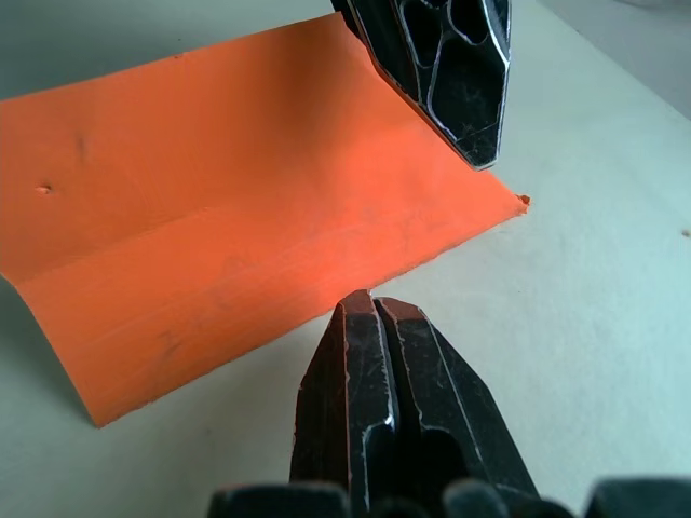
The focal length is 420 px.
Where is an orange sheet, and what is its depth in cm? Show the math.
Location: (198, 199)
Edges: (171, 57), (304, 320)
Apparent span = √((304 - 171)² + (320 - 57)²) = 295 px
Physical span ≈ 7.2 cm
Depth = focal length × physical span / apparent span = 420 × 7.2 / 295 = 10.3 cm
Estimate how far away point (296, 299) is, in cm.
11.3
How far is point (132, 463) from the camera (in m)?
0.089
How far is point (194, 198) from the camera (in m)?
0.110
